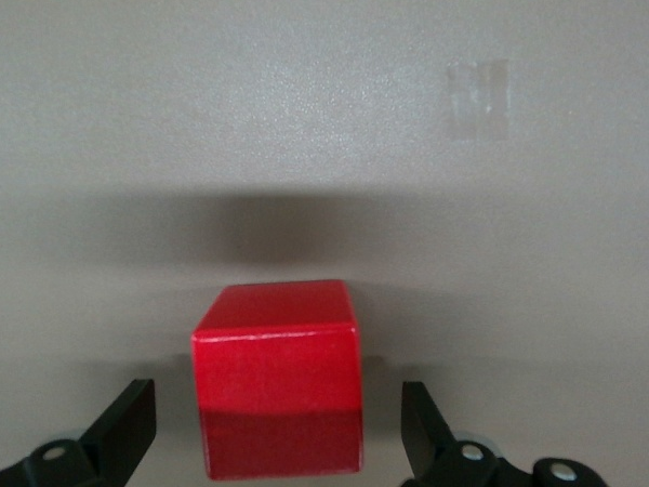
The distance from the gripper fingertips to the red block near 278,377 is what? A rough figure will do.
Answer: about 4 centimetres
